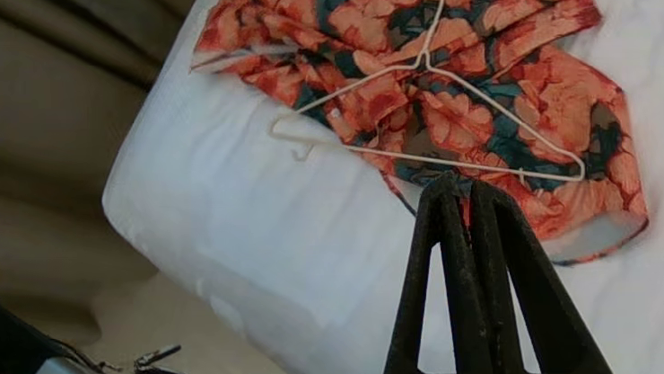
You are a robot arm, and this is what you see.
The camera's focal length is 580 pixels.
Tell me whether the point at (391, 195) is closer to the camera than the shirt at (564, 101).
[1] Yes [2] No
[2]
